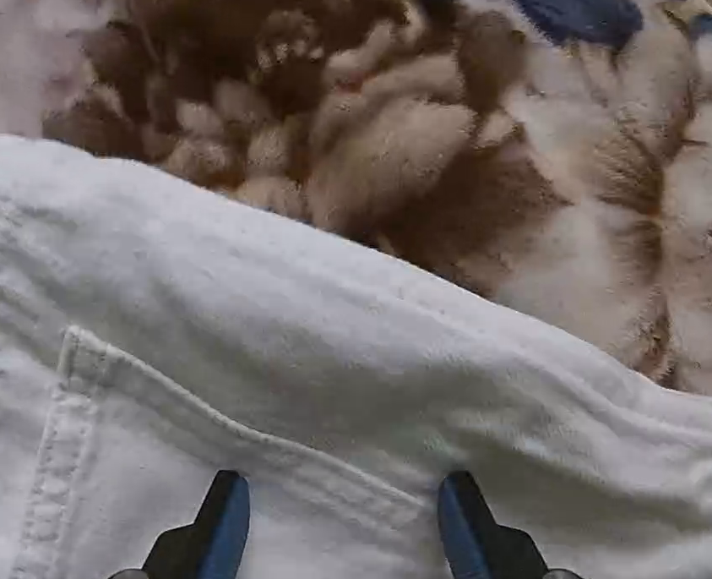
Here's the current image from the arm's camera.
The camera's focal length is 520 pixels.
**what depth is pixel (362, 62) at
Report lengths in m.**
0.121 m.

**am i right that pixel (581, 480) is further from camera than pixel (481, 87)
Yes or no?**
No.

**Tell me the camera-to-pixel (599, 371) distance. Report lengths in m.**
0.103 m.

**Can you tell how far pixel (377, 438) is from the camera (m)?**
0.102 m.

